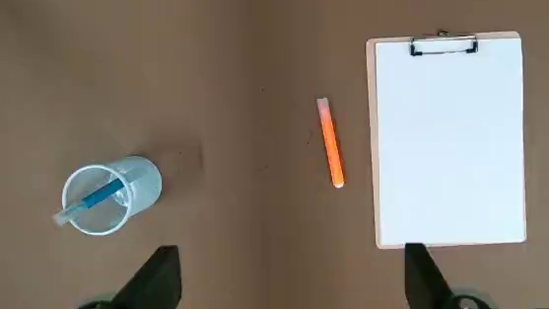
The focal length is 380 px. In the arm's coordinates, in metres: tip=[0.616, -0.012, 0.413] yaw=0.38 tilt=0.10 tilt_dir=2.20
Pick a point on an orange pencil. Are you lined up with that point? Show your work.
Orange pencil: pixel (330, 155)
Going straight down, the gripper lands at: (319, 145)
Error right in the image ≈ 0.016 m
Error up in the image ≈ -0.014 m
Image right, in the arm's axes = (cos(yaw), sin(yaw)) = (cos(0.38), sin(0.38)) = (0.929, 0.371)
Image up, in the arm's axes = (-sin(yaw), cos(yaw)) = (-0.371, 0.929)
Move = error right * image right + error up * image up = 0.016 * (0.929, 0.371) + (-0.014) * (-0.371, 0.929) = (0.020, -0.007) m
New position = tip + move = (0.616, -0.012) + (0.020, -0.007) = (0.636, -0.019) m
Distance to move = sqrt(0.020^2 + (-0.007)^2) = 0.021 m
Lined up (within 0.02 m)? 0.021 >= 0.02, so no
